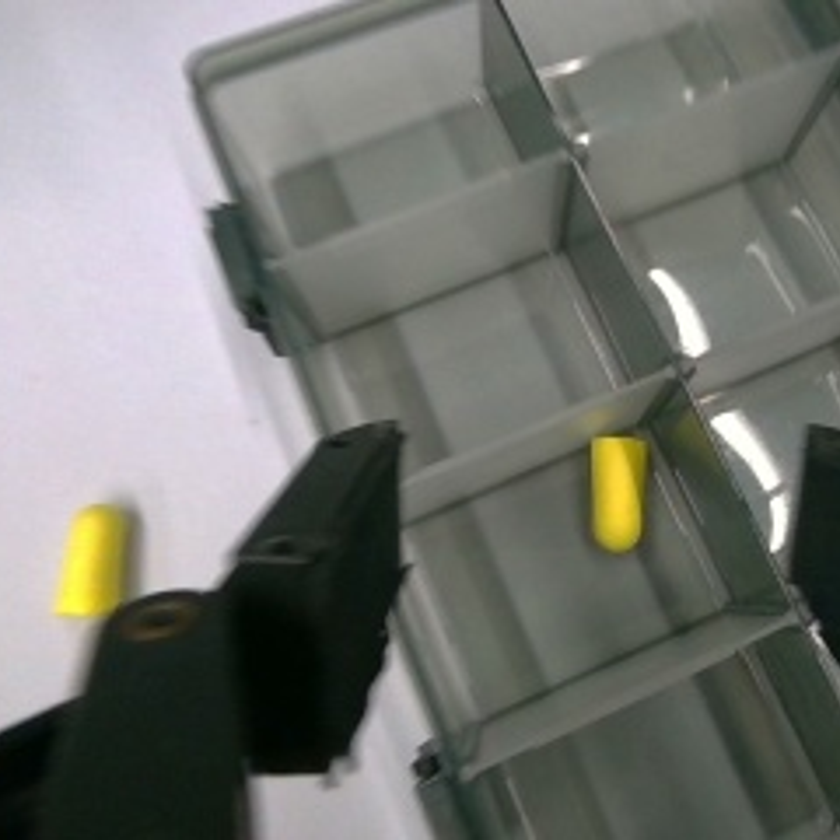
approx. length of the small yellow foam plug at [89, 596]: 0.023 metres
